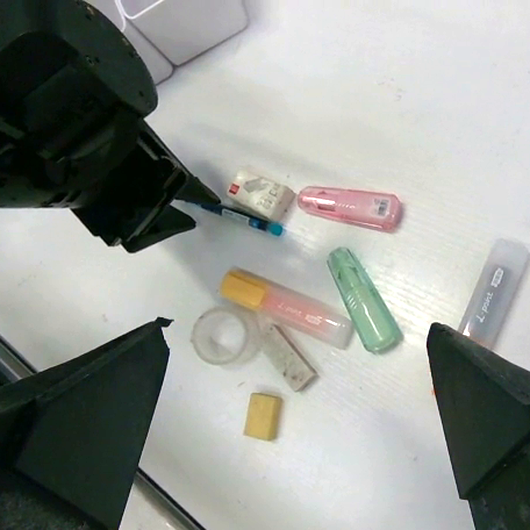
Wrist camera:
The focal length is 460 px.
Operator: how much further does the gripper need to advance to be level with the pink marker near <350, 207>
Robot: 18.7 cm
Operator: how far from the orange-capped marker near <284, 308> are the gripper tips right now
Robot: 20.8 cm
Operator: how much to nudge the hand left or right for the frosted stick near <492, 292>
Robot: right 12.4 cm
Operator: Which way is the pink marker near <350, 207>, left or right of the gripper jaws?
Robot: right
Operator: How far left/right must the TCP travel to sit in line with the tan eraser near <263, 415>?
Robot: left 3.3 cm
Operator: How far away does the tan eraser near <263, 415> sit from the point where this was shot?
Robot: 34.4 cm
